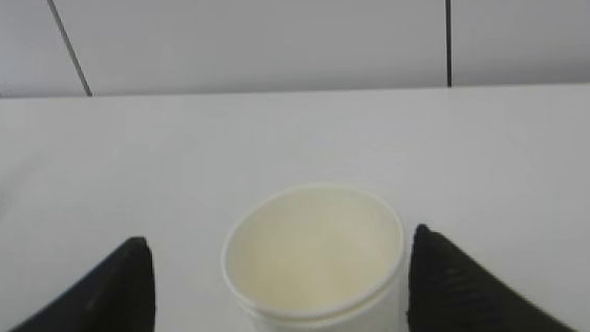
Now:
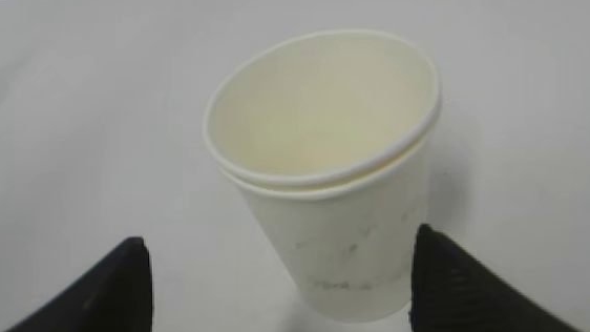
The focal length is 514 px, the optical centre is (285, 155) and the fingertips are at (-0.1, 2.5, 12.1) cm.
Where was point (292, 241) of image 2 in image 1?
out of view
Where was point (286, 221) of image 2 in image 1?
out of view
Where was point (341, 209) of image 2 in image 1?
out of view
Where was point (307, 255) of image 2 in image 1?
out of view
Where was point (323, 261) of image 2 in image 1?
out of view
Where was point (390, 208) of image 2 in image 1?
[367, 331]
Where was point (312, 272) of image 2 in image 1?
out of view
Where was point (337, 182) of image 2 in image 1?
[328, 316]
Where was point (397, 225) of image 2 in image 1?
out of view
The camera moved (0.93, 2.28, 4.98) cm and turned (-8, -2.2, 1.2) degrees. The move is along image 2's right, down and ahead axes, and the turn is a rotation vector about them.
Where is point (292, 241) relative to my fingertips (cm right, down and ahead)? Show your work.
Same point in image 1: out of view, so can't triangulate
Estimated depth ≈ 16.1 cm
Right of the camera = (x - centre x) × depth / focal length = (292 - 285) × 16.1 / 514 = 0.2 cm
Down from the camera = (y - centre y) × depth / focal length = (241 - 155) × 16.1 / 514 = 2.7 cm
Offset = (right, down, depth) - fingertips = (0.2, 2.7, 16.1) - (-0.1, 2.5, 12.1) = (0.3, 0.2, 4.0) cm
Between the fingers? no
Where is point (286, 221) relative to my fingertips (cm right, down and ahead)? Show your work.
Same point in image 1: out of view, so can't triangulate
Estimated depth ≈ 15.1 cm
Right of the camera = (x - centre x) × depth / focal length = (286 - 285) × 15.1 / 514 = 0.0 cm
Down from the camera = (y - centre y) × depth / focal length = (221 - 155) × 15.1 / 514 = 1.9 cm
Offset = (right, down, depth) - fingertips = (0.0, 1.9, 15.1) - (-0.1, 2.5, 12.1) = (0.1, -0.6, 3.0) cm
Between the fingers? no
